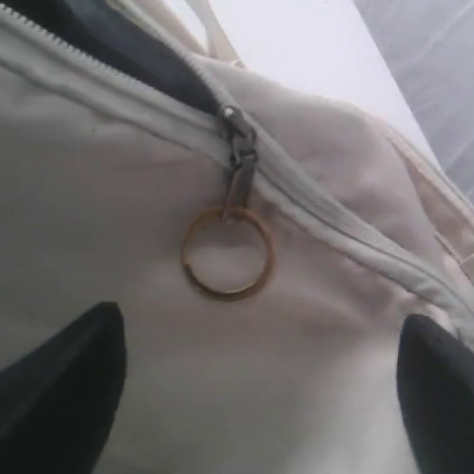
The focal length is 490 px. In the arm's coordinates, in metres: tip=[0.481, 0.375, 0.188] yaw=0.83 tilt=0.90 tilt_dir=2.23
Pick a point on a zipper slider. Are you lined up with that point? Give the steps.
Zipper slider: pixel (236, 133)
Spot straight below the gripper: (237, 373)
Offset right in the picture ~ -0.011 m
Offset up in the picture ~ 0.056 m
Picture right, in the arm's axes = (cos(yaw), sin(yaw)) = (cos(0.83), sin(0.83)) = (0.675, 0.738)
Picture up, in the arm's axes = (-sin(yaw), cos(yaw)) = (-0.738, 0.675)
Move = offset right * picture right + offset up * picture up = -0.011 * (0.675, 0.738) + 0.056 * (-0.738, 0.675) = (-0.049, 0.030) m
New position = tip + move = (0.481, 0.375) + (-0.049, 0.030) = (0.432, 0.405) m
Distance to move = sqrt((-0.049)**2 + 0.030**2) = 0.057 m
Lined up (within 0.02 m)? 0.057 >= 0.02, so no
